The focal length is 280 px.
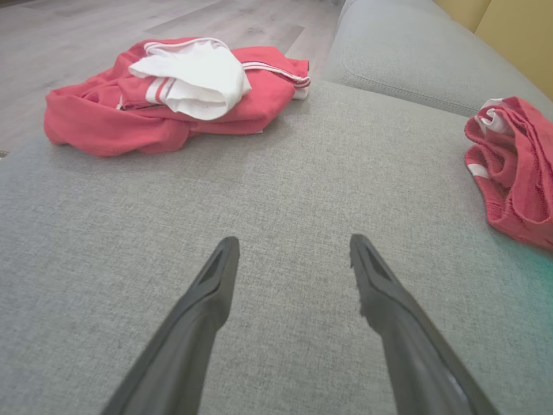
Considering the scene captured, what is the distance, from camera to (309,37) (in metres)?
1.929

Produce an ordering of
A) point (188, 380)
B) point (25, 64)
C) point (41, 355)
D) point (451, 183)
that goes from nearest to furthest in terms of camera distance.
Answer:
point (188, 380)
point (41, 355)
point (451, 183)
point (25, 64)

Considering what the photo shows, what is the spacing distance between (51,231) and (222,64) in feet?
0.526

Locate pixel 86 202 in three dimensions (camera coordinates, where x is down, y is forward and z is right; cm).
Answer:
(-0.4, 18.7, -12.2)

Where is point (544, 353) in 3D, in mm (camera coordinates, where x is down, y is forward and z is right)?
(83, 143, 154)

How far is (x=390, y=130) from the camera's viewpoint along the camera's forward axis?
0.291 metres

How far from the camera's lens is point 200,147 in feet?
0.763

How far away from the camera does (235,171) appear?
0.710ft

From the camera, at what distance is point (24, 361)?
127 mm

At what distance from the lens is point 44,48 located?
120.0 centimetres

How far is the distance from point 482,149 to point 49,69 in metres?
1.407

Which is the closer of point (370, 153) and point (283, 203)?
point (283, 203)

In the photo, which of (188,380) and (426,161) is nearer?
(188,380)

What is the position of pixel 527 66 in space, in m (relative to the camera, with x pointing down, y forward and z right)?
(-0.442, 0.818, 0.780)

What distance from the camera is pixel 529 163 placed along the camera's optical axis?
18.2cm

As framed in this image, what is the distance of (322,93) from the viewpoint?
1.132 feet

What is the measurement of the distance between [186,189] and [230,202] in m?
0.032

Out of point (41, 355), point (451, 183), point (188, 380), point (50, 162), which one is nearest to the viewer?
point (188, 380)

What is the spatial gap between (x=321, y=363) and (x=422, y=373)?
0.089 meters

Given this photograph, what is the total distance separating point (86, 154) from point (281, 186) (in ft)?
0.489

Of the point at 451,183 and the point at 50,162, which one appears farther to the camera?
the point at 451,183

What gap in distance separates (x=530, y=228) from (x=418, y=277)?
9.4 centimetres

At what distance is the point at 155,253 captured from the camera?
0.165m
